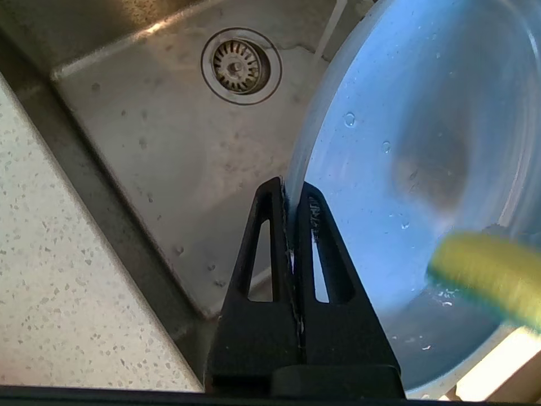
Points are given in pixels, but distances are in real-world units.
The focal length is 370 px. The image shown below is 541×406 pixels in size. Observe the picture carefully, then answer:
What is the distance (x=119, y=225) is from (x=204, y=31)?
0.984 feet

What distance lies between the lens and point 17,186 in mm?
239

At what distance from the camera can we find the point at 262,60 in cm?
54.2

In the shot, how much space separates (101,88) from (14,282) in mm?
308

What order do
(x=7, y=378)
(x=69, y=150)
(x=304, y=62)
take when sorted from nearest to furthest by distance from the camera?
(x=7, y=378) → (x=69, y=150) → (x=304, y=62)

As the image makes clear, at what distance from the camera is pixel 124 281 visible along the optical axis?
247 millimetres

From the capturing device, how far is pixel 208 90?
50.7 cm

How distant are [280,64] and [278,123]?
94 millimetres

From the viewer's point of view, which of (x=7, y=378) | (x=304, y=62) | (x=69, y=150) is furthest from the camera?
(x=304, y=62)

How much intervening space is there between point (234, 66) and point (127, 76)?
15.0 cm

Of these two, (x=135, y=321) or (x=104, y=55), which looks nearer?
(x=135, y=321)

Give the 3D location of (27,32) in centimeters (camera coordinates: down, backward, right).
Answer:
(-17.9, -36.8, -25.5)

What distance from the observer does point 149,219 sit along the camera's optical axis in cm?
45.3

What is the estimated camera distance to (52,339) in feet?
0.76

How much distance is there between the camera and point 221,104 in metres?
0.51

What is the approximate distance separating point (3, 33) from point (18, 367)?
303mm

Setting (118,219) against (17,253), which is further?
(118,219)

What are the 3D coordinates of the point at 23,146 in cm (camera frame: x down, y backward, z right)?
(-4.0, -24.4, -17.2)

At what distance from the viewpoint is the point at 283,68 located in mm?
550

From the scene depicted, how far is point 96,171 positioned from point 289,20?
367 mm

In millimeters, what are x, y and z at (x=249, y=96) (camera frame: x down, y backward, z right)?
(-153, -527, -30)

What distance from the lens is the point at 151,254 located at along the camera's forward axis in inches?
17.39

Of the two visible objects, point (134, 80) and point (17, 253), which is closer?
point (17, 253)
